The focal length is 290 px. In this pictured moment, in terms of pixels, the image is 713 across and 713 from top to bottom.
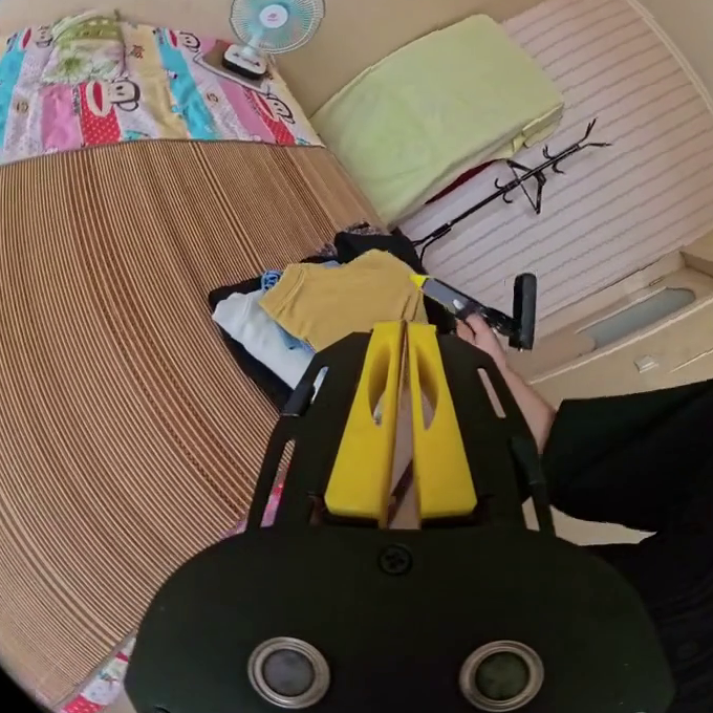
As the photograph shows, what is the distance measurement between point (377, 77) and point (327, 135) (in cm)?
51.0

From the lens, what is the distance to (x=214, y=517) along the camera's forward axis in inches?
15.47

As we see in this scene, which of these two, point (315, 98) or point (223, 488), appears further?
point (315, 98)

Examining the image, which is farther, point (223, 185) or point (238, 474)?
point (223, 185)

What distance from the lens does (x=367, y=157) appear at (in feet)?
5.23

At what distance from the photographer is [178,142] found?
543 millimetres

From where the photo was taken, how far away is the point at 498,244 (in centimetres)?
191.5

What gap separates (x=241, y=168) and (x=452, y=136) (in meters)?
1.34

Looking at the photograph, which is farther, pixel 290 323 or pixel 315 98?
pixel 315 98

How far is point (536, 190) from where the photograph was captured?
5.010ft

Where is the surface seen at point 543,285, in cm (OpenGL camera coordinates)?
(142.8, 53.5, -191.0)

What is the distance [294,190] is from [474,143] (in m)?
1.26

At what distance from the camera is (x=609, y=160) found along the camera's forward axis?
1.21 meters

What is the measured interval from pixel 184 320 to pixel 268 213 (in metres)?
0.37

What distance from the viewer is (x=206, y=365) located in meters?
0.47

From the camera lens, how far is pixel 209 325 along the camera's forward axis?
50.1 centimetres

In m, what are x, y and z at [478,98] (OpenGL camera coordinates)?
(0.638, 1.487, -1.173)
